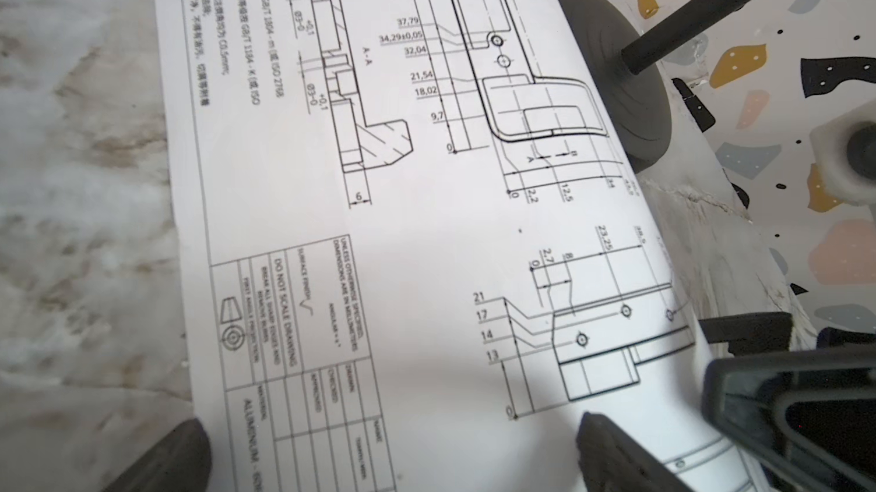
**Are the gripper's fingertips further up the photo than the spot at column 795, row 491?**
yes

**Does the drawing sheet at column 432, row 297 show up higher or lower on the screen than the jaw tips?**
higher

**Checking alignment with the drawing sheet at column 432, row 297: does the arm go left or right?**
right

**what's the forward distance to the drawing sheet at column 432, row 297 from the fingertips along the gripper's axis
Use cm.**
3

